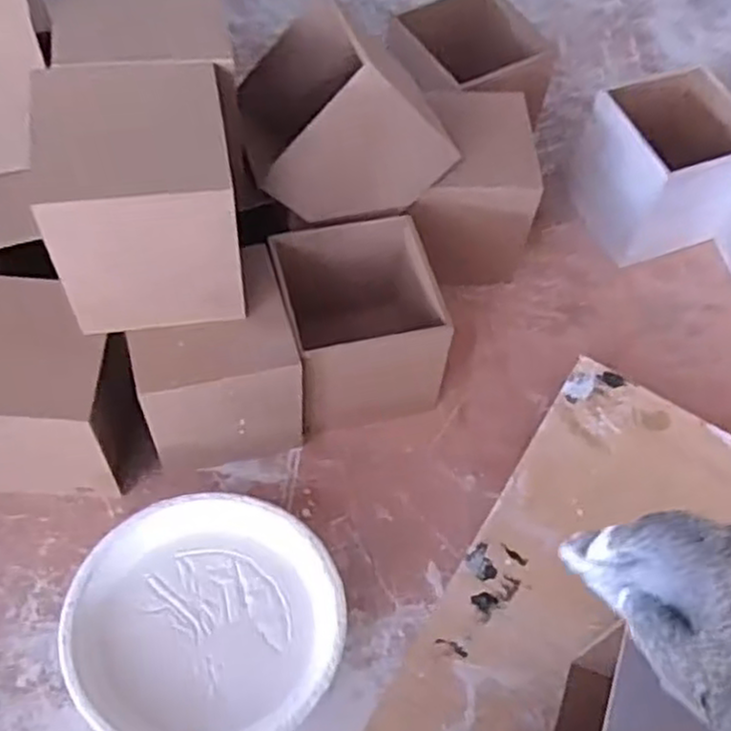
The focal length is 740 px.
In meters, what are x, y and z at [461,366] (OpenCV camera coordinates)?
(0.082, 0.004, 0.645)

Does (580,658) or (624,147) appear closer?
(580,658)

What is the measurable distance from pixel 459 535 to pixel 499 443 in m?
0.089

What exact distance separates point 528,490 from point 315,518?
0.551ft

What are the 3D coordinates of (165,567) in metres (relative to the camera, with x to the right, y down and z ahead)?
(-0.135, 0.137, 0.486)

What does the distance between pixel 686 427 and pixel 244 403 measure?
1.179ft

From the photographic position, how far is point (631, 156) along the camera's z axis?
2.169ft

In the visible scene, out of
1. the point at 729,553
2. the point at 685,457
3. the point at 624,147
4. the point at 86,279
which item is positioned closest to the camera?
the point at 729,553

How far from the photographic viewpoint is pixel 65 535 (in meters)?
0.536

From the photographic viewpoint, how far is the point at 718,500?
0.574 meters

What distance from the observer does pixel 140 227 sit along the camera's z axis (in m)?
0.458

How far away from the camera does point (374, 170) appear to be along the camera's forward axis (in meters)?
0.584

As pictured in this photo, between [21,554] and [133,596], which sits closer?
[133,596]

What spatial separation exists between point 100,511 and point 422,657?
262mm

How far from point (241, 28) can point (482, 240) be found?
41.8 cm

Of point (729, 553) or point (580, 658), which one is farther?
point (580, 658)

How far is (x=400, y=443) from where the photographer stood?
60.0 cm

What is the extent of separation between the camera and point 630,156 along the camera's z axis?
66.1cm

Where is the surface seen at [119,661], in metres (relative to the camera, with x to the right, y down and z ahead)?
(-0.157, 0.189, 0.450)

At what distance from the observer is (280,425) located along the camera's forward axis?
1.812 feet

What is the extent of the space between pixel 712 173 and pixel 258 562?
495 mm

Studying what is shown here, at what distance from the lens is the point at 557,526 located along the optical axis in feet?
1.831

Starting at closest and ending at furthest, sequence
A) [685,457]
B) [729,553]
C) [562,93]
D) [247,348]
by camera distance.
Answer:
[729,553], [247,348], [685,457], [562,93]
